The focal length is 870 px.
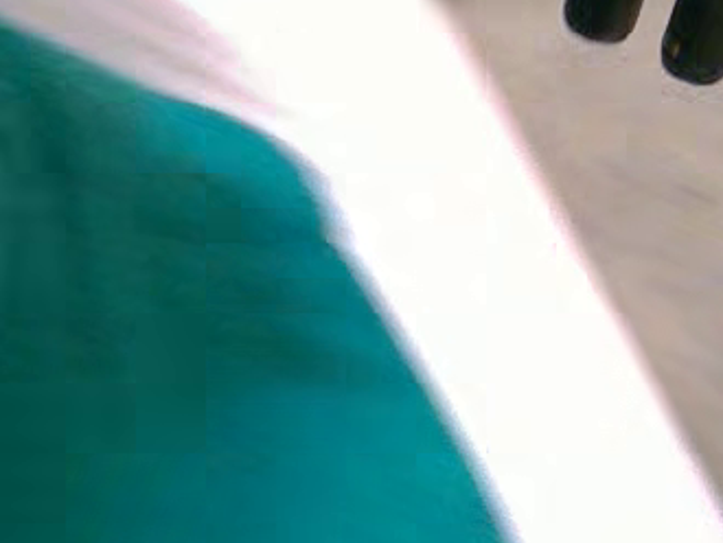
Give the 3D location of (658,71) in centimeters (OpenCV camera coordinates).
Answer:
(24.7, -16.7, 72.3)

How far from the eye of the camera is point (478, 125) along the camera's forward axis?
2.357ft

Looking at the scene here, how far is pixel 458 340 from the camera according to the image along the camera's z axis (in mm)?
474

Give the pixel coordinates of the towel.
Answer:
(86,500)

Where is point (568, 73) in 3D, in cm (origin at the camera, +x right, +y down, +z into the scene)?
(18.5, -17.7, 77.6)

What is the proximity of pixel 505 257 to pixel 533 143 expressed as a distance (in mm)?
219

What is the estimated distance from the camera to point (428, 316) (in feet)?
1.528

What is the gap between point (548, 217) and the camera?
71.9 cm

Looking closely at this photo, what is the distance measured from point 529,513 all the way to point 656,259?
336mm

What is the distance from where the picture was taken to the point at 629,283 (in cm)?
69.7

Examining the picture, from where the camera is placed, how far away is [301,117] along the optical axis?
19.20 inches

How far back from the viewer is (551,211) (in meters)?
0.737

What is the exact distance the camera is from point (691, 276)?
66.8 centimetres

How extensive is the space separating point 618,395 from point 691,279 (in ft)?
0.424
